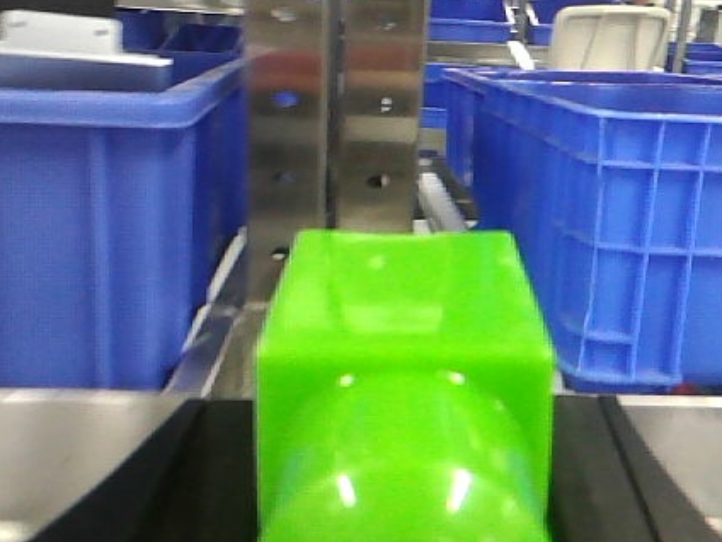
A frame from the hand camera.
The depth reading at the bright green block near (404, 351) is 86 millimetres.
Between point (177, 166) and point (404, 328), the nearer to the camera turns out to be point (404, 328).
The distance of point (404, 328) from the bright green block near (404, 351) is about 4 millimetres.
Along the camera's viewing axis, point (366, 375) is 86 millimetres out.
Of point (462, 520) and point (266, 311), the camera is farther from point (266, 311).
